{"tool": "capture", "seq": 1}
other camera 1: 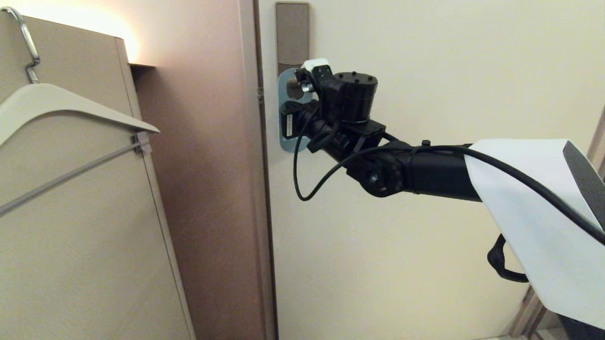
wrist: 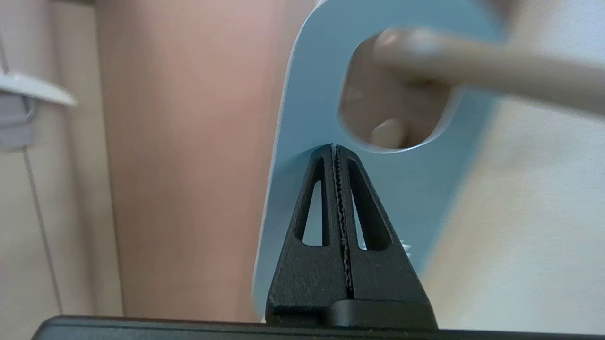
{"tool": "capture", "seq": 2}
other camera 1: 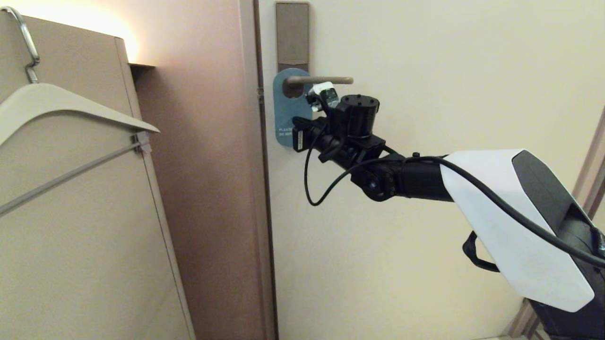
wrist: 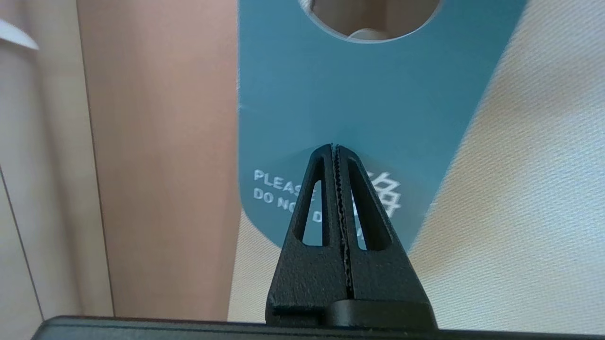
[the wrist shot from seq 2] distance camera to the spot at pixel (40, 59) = 0.320 metres
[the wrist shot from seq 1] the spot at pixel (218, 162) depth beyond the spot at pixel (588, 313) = 0.136 metres
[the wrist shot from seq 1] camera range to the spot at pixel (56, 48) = 0.317 metres
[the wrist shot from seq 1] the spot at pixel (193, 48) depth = 0.265 metres
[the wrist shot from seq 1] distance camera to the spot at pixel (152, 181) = 0.359 metres
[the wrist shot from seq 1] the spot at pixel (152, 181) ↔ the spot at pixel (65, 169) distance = 0.105 metres
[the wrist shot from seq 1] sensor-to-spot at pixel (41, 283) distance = 0.351 metres
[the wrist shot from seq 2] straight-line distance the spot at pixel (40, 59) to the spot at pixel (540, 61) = 0.424 metres
